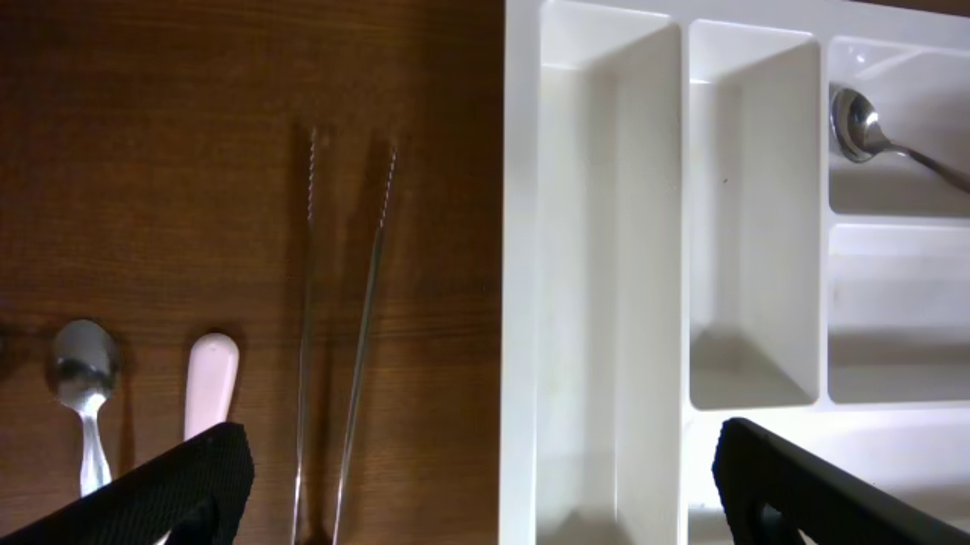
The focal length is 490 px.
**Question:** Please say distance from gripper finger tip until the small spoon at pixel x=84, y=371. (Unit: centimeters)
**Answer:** approx. 23 centimeters

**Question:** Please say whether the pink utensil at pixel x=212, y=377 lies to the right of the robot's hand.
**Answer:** no

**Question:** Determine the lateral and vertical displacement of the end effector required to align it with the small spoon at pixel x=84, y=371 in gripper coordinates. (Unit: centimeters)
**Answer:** 19 centimeters left, then 7 centimeters down

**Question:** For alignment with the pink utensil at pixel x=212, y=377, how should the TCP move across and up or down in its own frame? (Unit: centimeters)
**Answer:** 13 centimeters left, then 8 centimeters down

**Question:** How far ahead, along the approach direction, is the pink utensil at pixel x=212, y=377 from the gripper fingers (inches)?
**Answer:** approx. 5 inches

